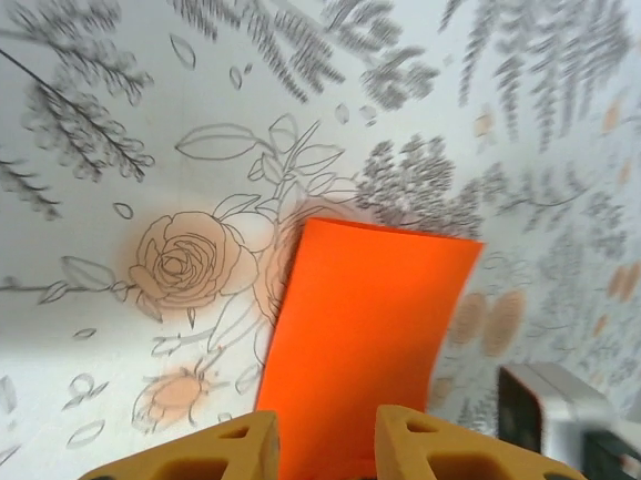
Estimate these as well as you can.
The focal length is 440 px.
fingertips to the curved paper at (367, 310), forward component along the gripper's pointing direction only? approx. 6.5 centimetres
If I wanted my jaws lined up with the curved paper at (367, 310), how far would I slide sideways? right 1.5 centimetres
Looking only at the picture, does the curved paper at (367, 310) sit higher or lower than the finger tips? higher
